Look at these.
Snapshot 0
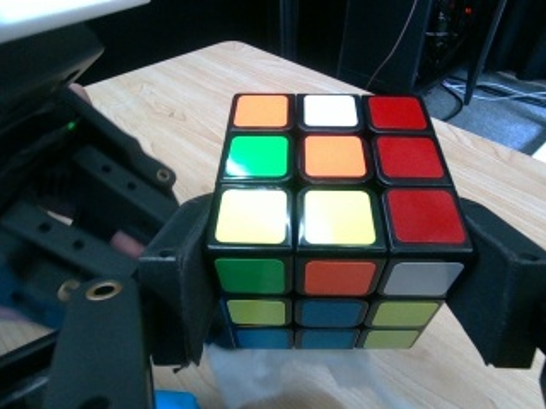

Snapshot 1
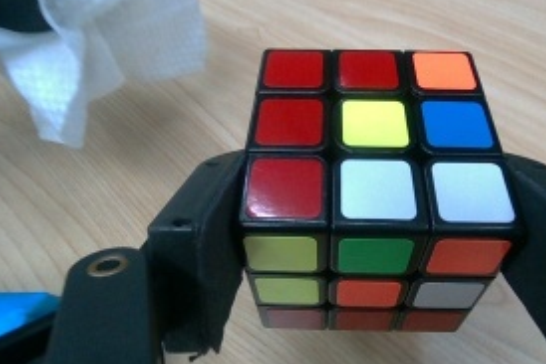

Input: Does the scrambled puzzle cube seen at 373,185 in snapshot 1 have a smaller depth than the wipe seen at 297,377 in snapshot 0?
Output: Yes.
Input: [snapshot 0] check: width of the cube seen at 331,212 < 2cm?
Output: No.
